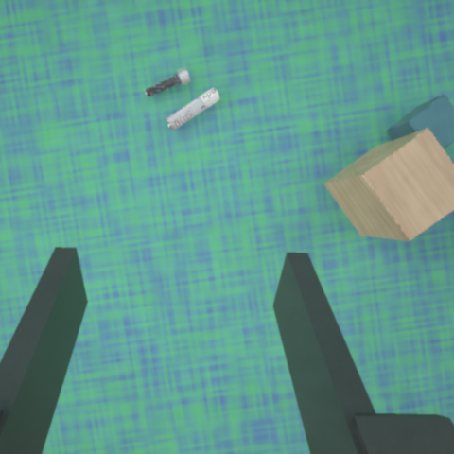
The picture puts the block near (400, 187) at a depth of 22 cm.
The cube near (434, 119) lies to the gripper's right.
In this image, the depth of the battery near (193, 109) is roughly 27 cm.
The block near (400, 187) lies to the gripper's right.
